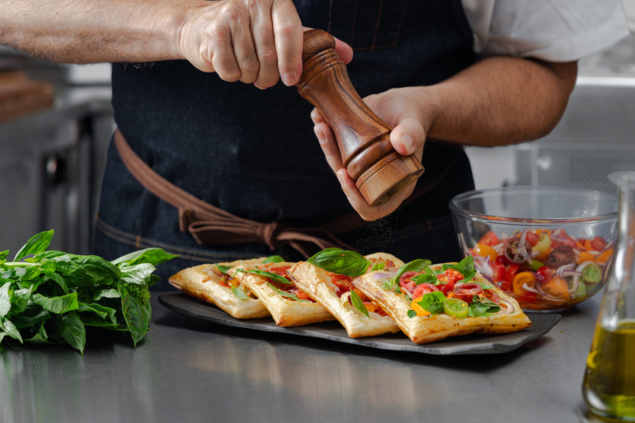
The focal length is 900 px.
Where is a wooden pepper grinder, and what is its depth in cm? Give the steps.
Location: (354, 123)
Edge pixels: (304, 33), (394, 194)
Size in the image = √((394 - 304)² + (194 - 33)²) = 184 px
True size ≈ 15.9 cm
Distance from the camera = focal length · true size / size in the image = 900 · 15.9 / 184 = 77.8 cm
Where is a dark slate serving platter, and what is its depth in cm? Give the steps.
Location: (374, 340)
Edge pixels: (159, 299), (543, 334)
Size in the image = √((543 - 159)² + (334 - 299)²) = 386 px
True size ≈ 32.5 cm
Distance from the camera = focal length · true size / size in the image = 900 · 32.5 / 386 = 75.8 cm
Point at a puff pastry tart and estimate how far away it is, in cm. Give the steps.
Location: (441, 300)
Edge pixels: (352, 282), (527, 318)
Size in the image = √((527 - 352)² + (318 - 282)²) = 179 px
True size ≈ 15.2 cm
Distance from the camera = focal length · true size / size in the image = 900 · 15.2 / 179 = 76.4 cm
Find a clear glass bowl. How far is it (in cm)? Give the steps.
Location: (546, 242)
Edge pixels: (453, 222), (612, 257)
Size in the image = √((612 - 453)² + (257 - 222)²) = 163 px
True size ≈ 15.4 cm
Distance from the camera = focal length · true size / size in the image = 900 · 15.4 / 163 = 85.0 cm
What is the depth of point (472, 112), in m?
1.06
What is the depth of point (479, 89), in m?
1.08
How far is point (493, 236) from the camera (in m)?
0.86
